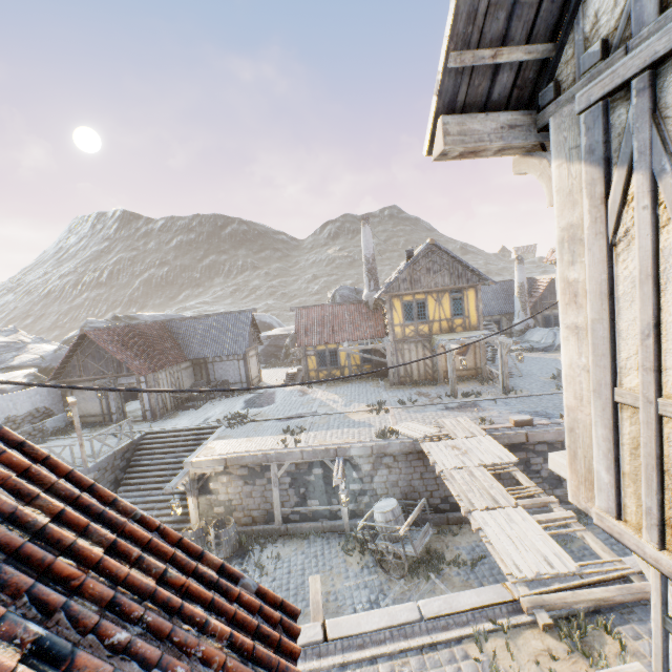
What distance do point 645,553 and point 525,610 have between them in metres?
5.32

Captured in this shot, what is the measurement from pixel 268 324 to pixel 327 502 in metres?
36.5

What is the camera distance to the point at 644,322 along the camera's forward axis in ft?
6.40

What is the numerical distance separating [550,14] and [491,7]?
45cm

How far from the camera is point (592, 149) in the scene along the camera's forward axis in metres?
2.13

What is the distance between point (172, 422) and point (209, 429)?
10.2ft

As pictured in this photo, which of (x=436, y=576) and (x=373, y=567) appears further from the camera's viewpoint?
(x=373, y=567)

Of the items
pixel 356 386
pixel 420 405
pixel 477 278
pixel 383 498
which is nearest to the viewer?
pixel 383 498

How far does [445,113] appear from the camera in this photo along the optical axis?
2.65m

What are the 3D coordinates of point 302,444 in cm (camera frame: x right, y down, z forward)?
(-141, 464, 1434)

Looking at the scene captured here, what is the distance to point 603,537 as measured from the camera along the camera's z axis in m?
11.7

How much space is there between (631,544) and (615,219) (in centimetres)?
209

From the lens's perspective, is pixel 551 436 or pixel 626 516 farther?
pixel 551 436

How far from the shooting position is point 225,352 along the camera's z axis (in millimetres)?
24516

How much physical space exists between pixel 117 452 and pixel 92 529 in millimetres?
16749

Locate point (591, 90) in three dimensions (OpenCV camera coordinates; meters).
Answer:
(1.58, -1.52, 2.08)

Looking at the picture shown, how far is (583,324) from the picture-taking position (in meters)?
2.42

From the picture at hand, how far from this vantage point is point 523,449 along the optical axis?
1325cm

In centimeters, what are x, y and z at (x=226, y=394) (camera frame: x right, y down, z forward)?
(-818, 434, 2505)

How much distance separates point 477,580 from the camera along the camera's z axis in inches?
416

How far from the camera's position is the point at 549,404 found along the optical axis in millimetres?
15656

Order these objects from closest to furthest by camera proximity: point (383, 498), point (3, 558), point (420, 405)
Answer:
point (3, 558)
point (383, 498)
point (420, 405)

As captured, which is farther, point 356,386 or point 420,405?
point 356,386
